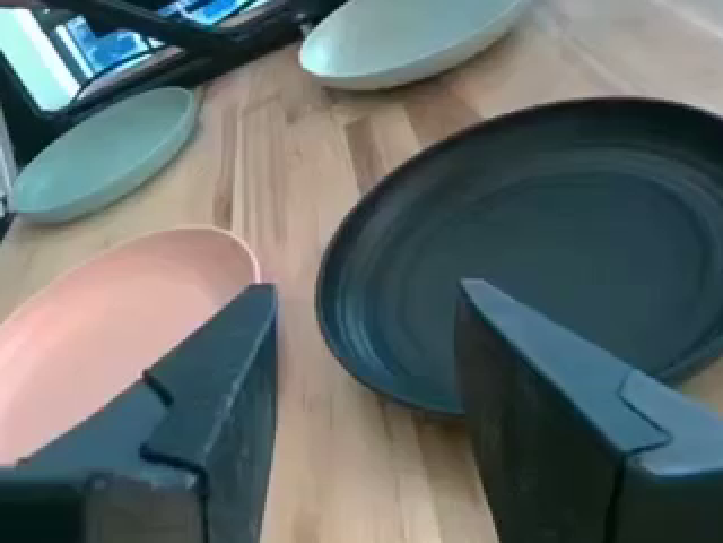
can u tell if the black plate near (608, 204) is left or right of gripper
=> right
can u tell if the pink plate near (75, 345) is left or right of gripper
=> left
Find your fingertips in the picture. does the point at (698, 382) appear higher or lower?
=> lower
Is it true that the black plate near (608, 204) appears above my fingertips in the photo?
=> yes
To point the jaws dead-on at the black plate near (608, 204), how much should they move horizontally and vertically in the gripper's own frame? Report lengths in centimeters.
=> 13.2 to the right / 7.1 down
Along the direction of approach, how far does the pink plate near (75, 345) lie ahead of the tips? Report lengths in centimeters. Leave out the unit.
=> 29.0
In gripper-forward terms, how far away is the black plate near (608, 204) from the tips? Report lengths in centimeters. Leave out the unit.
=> 21.8
